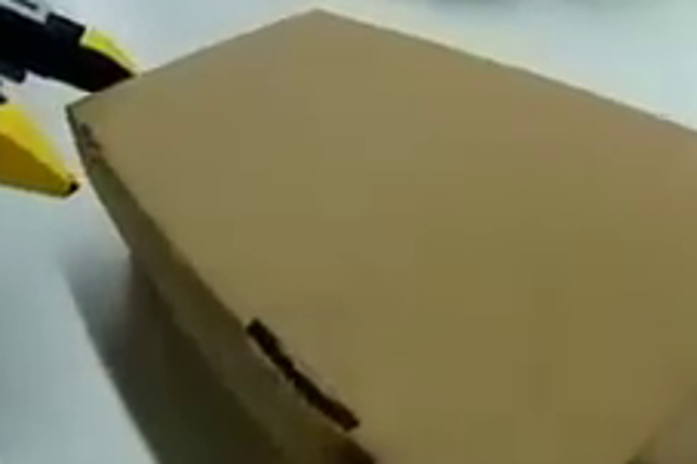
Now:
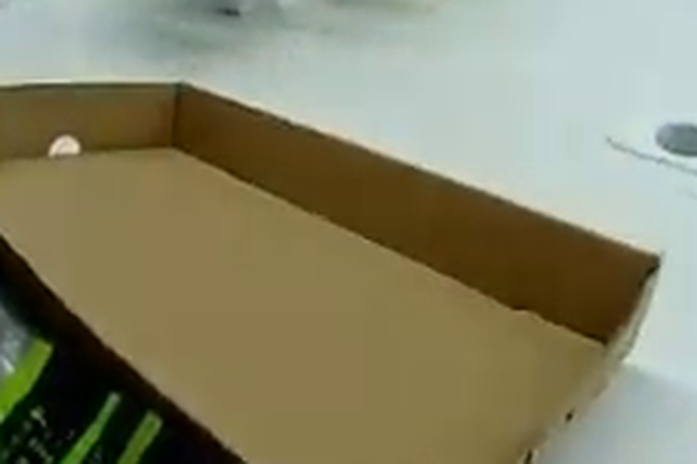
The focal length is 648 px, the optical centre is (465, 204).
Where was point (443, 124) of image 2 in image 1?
out of view
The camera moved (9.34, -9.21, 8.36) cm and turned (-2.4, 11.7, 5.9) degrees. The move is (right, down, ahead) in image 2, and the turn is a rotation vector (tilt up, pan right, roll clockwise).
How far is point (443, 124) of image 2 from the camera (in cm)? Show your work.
Same point in image 1: out of view, so can't triangulate
Estimated depth ≈ 42.6 cm
